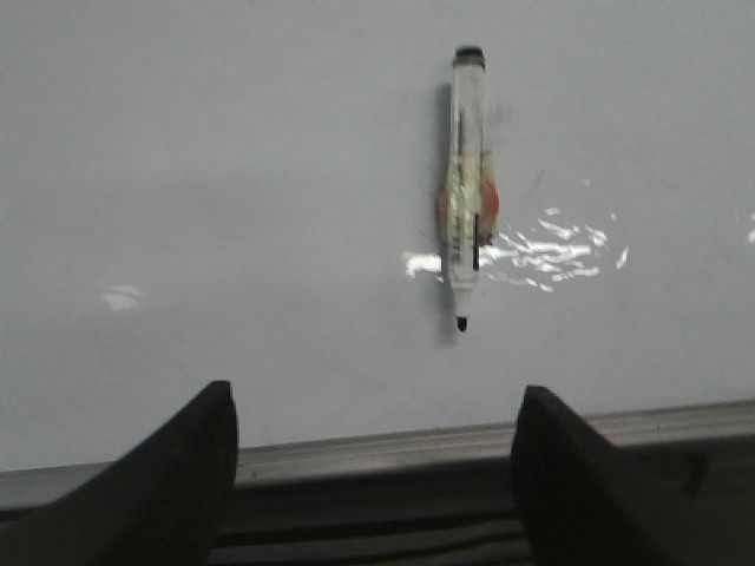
The side-to-side move that centers the gripper on the large glossy white whiteboard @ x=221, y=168 is 77 millimeters to the left.
Distance from the fingertips to the marker: 170 millimeters.
On the wrist cam picture, the large glossy white whiteboard is away from where the fingers aim, vertically, by 12 millimeters up.
